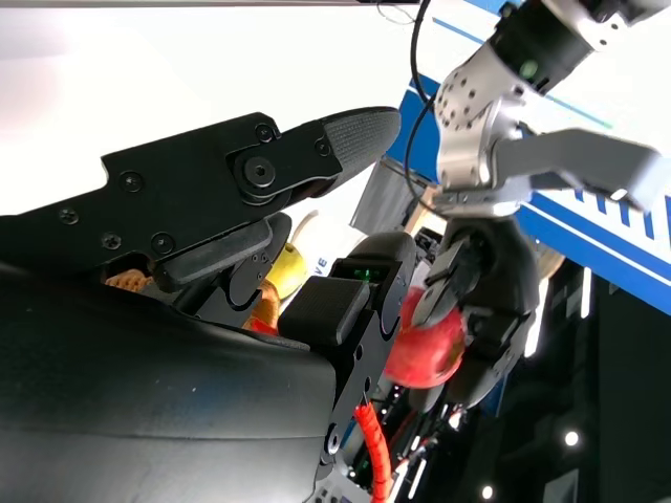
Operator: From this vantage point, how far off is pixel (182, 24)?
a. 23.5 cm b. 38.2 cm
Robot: a.
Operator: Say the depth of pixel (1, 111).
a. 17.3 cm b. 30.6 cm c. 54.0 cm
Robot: a.
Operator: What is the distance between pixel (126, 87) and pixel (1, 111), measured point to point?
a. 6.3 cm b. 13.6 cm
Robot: a.
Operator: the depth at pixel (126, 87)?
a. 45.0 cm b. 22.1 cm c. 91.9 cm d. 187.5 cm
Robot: b.
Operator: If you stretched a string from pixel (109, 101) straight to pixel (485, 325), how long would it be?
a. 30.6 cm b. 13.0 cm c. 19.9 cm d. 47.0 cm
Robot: a.
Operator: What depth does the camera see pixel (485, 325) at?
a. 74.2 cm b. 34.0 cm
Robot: b.
